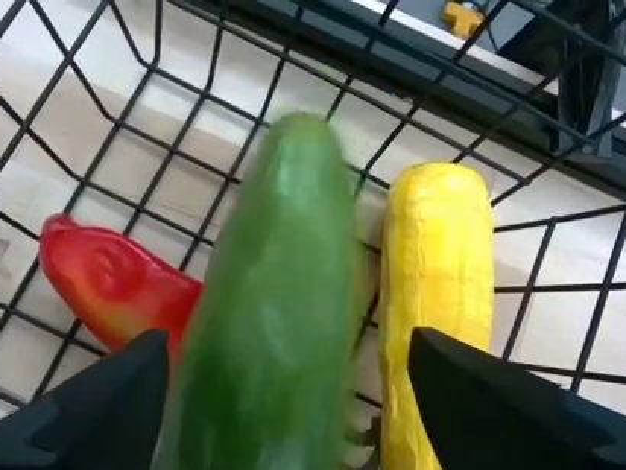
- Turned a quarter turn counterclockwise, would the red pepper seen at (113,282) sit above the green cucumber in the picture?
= no
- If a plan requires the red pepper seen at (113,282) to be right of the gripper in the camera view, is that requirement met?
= no
